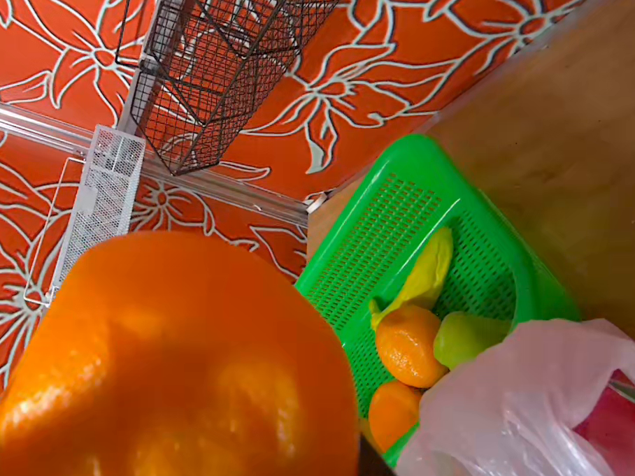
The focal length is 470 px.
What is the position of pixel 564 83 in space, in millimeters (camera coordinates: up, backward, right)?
(148, -544, 231)

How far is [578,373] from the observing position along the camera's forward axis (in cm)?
23.4

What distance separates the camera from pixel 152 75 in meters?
0.586

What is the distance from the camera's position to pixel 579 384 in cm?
23.2

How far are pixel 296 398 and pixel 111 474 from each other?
0.032 meters

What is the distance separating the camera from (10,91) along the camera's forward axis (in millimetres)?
666

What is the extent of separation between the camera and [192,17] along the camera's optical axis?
1.728 ft

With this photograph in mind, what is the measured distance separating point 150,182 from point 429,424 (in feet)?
2.292

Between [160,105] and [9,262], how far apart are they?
34.4 centimetres

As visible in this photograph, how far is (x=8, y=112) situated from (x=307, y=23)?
54.6 centimetres

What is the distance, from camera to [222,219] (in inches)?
35.51

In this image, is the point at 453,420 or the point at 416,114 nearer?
the point at 453,420

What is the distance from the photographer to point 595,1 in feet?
1.801

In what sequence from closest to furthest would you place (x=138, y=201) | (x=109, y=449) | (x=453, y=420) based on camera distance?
(x=109, y=449) < (x=453, y=420) < (x=138, y=201)

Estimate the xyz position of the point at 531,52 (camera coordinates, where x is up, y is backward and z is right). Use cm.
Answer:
(19.8, -59.8, 22.7)

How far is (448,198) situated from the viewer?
2.027 feet

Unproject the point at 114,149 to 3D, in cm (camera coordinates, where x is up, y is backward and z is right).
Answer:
(12.4, -66.5, -30.8)

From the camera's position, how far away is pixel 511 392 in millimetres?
243

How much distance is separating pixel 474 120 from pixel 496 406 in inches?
17.95

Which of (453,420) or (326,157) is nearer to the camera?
(453,420)

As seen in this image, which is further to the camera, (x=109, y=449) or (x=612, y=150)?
(x=612, y=150)

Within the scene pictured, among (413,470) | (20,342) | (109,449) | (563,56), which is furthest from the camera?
(20,342)

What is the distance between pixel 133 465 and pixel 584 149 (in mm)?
519
